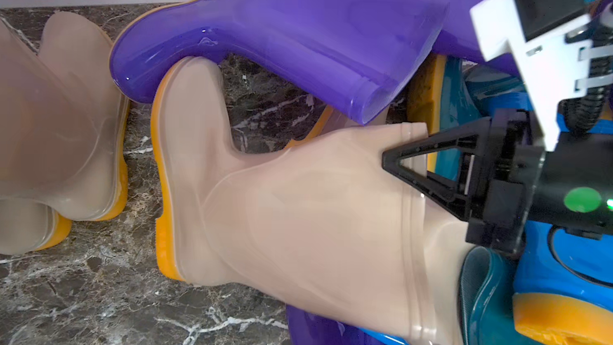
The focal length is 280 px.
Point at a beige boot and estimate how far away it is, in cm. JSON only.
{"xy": [301, 213], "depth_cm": 25.4}
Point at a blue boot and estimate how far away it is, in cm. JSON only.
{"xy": [583, 269], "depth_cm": 24.4}
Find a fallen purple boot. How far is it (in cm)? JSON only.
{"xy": [279, 28], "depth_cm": 30.9}
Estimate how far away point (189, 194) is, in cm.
28.5
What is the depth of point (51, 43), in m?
0.305
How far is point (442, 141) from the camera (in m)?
0.202
